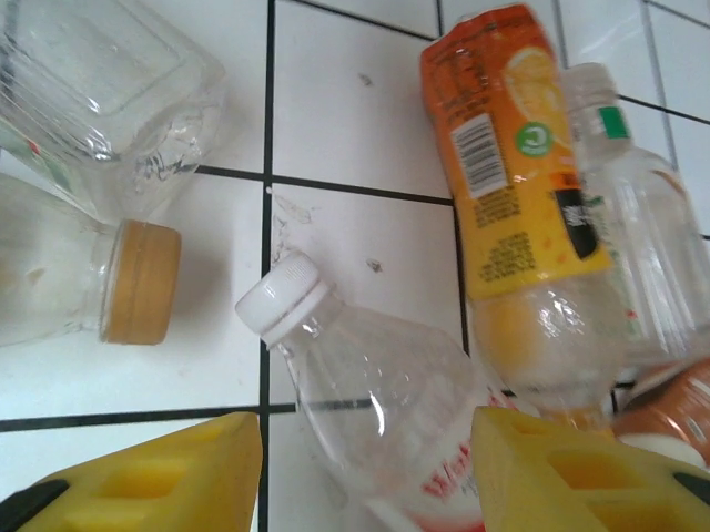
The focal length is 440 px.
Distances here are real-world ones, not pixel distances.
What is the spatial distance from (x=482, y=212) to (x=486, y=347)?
6.3cm

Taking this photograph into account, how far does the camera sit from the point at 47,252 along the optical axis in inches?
5.37

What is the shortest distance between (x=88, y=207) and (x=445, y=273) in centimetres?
15.7

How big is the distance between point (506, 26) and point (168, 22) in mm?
147

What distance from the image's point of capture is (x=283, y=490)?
0.564ft

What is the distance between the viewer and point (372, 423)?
0.137 m

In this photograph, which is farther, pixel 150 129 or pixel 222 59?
pixel 222 59

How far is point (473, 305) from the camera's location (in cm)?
20.9

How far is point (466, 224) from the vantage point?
0.662 ft

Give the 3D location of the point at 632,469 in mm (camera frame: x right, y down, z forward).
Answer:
(41, 29, 64)

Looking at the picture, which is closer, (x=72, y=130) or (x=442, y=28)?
(x=72, y=130)

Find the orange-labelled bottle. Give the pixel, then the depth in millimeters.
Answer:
[505,166], 184 millimeters

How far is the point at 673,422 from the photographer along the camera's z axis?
0.209 metres

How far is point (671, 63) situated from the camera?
348mm

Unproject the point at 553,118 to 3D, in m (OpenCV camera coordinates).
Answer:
(0.085, -0.065, 0.186)

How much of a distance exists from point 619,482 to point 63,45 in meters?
0.213

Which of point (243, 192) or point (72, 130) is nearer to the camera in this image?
point (72, 130)

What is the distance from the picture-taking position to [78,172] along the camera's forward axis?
0.125 m

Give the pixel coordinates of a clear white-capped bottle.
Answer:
(378,388)
